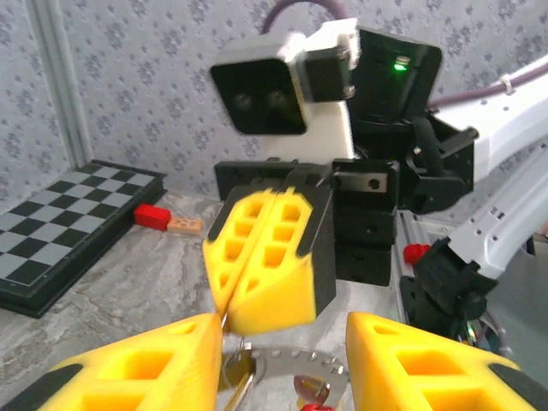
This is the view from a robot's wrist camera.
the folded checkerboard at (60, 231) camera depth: 54.0 cm
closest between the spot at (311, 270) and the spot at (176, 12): the spot at (311, 270)
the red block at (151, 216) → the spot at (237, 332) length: 53.5 cm
